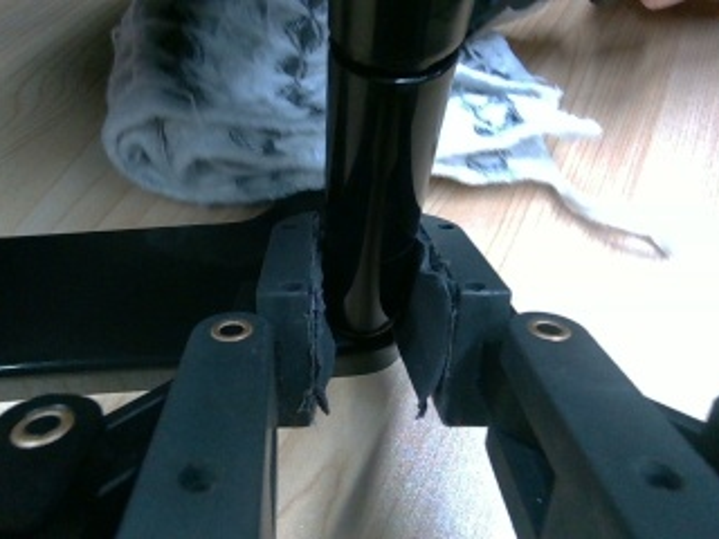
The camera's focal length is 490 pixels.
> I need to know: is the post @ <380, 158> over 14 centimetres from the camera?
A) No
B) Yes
A) No
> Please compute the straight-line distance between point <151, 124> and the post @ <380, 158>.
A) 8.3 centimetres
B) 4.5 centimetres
A) 8.3 centimetres
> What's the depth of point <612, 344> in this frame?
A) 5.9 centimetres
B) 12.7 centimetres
B) 12.7 centimetres
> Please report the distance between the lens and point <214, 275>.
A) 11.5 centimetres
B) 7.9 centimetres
A) 11.5 centimetres
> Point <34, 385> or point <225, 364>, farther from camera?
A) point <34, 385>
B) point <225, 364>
A) point <34, 385>
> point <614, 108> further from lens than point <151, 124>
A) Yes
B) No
A) Yes
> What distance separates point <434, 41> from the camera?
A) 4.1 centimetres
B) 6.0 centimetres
B) 6.0 centimetres
